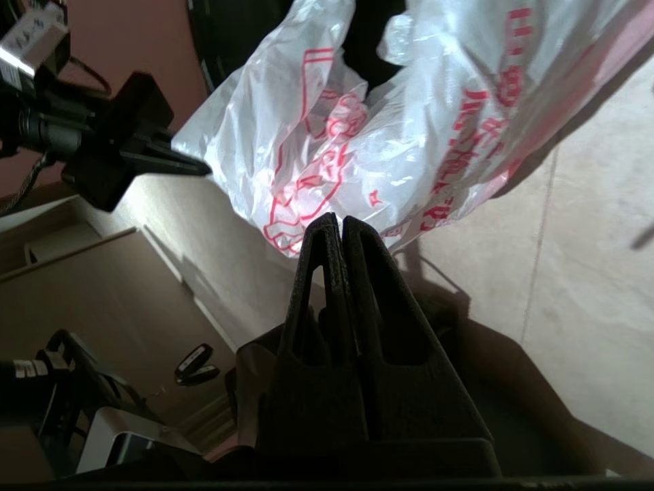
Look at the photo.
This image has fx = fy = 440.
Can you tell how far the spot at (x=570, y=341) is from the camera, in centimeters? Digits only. 54.2
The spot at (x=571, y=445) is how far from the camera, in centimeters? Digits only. 59.6
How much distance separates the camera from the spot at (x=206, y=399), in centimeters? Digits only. 126.8
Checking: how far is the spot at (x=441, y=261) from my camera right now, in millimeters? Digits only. 640
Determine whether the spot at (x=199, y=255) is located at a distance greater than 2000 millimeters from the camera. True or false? false
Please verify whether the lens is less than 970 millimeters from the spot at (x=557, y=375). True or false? true
